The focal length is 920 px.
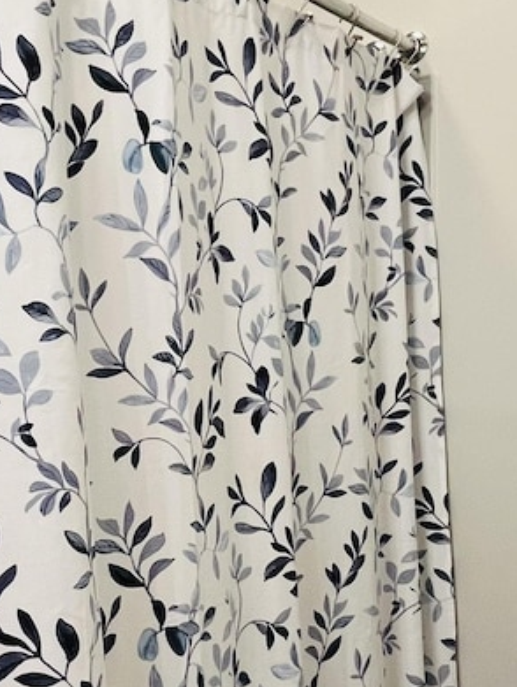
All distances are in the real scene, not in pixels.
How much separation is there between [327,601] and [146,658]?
463 mm

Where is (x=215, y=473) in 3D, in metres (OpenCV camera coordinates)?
(-0.06, 0.19, 1.32)

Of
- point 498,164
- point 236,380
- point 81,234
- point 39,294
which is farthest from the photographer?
point 498,164

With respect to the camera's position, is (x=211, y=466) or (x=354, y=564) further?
(x=354, y=564)

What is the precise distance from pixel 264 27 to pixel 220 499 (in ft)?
2.44

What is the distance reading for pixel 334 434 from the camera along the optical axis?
1562 mm

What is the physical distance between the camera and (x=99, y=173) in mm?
1166

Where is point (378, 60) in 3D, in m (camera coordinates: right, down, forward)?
(0.21, -0.51, 1.78)

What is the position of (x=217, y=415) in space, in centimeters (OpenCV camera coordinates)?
(-6, 11, 133)

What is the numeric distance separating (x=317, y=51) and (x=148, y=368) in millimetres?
714

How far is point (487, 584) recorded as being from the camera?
1794mm

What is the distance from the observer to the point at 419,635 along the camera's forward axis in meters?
1.71

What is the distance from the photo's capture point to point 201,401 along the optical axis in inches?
50.9

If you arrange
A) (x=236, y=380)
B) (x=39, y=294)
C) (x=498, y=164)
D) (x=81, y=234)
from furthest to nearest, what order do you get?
(x=498, y=164) → (x=236, y=380) → (x=81, y=234) → (x=39, y=294)

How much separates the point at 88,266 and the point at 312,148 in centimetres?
56

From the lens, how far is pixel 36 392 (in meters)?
0.97

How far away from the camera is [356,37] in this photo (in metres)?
1.73

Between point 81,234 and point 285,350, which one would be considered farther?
point 285,350

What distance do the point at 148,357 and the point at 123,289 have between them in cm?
9

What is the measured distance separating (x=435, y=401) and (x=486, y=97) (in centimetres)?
57

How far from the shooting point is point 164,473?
1.17 m

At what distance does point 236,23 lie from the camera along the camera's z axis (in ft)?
4.69
